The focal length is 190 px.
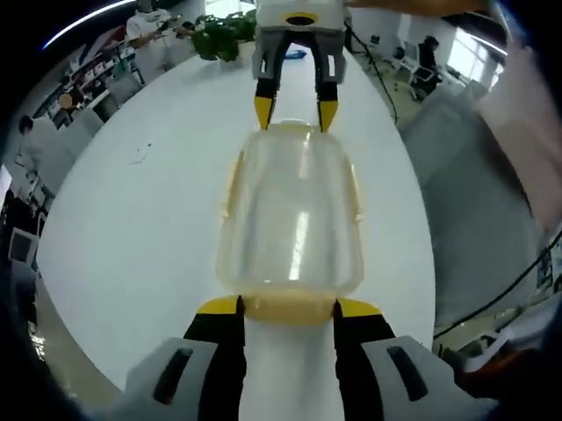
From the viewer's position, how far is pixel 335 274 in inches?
7.54

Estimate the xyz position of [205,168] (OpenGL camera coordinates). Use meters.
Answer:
(-0.138, 0.071, -0.292)

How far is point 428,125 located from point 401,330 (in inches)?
16.36

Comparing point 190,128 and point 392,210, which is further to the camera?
point 190,128

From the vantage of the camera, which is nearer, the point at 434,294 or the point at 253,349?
the point at 253,349

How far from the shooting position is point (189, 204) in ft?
0.84

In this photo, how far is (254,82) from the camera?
48.1cm

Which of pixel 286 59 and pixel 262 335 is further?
pixel 286 59

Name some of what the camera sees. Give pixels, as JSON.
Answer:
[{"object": "clear plastic food container", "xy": [294, 219]}, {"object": "potted plant", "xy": [219, 35]}]

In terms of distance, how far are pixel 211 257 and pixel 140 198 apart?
19.7cm

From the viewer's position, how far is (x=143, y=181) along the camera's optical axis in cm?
28.4

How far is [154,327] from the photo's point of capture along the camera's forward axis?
0.16 metres

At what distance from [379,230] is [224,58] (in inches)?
32.42

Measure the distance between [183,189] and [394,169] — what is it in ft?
1.21

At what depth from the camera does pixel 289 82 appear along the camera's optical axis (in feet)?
1.55

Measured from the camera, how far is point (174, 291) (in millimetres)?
192

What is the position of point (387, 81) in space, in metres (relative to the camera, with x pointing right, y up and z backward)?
(1.864, 2.389, -2.437)

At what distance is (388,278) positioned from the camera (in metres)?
0.20
